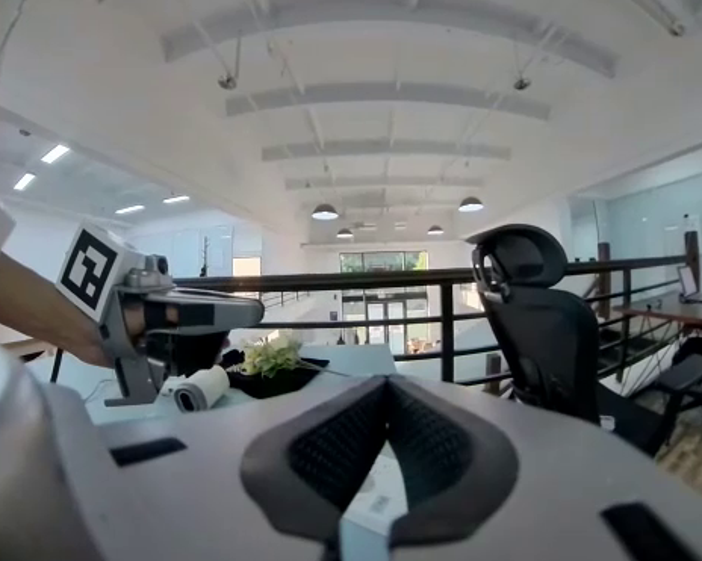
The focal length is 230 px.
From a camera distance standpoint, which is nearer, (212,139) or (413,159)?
(212,139)

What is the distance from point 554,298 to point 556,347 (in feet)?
0.423

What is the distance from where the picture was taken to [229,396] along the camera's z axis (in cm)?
47.8

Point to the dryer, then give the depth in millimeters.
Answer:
(200, 389), 400 millimeters

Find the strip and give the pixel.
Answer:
[375, 504]

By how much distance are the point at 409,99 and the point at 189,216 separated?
5.923 m

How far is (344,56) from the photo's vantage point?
7.203 ft

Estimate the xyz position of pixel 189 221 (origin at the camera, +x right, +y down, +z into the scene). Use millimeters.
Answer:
(-4342, -1464, 5520)

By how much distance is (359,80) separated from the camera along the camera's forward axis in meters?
2.654

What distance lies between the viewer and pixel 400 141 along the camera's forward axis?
13.549ft

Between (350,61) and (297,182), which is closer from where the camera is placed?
(350,61)

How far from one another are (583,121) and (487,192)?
3.381 metres

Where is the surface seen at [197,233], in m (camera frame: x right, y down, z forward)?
(-4.108, -1.154, 5.597)

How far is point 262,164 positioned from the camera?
469.1cm

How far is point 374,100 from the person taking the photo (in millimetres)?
2831

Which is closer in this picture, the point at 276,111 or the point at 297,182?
the point at 276,111

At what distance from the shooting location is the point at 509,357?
0.688 metres

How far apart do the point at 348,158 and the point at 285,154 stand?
135.2cm

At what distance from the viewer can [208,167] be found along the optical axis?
11.552ft
